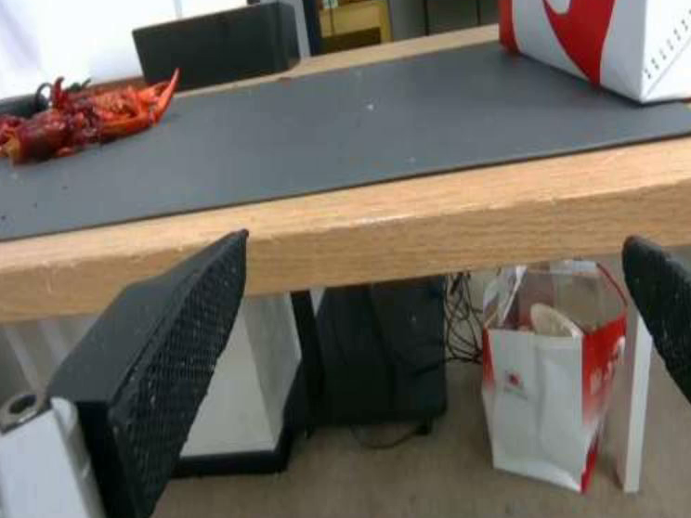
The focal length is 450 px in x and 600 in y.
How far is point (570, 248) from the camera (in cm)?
18.6
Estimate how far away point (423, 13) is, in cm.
280.9
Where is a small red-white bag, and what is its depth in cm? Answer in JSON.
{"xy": [556, 315], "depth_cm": 105.0}
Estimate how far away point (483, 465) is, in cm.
112.6
